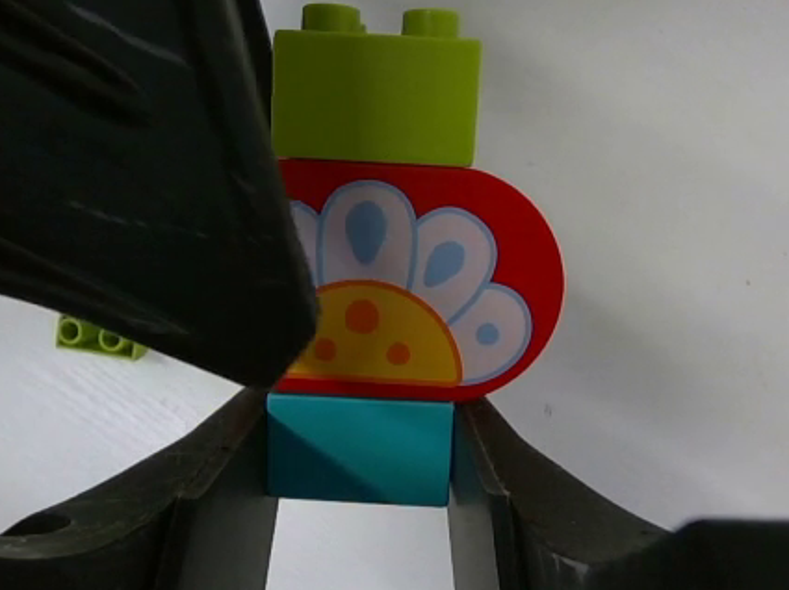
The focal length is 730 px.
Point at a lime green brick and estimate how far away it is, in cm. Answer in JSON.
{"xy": [361, 95], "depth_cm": 11.5}
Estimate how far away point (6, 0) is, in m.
0.063
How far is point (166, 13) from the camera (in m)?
0.066
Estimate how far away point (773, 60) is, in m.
0.241
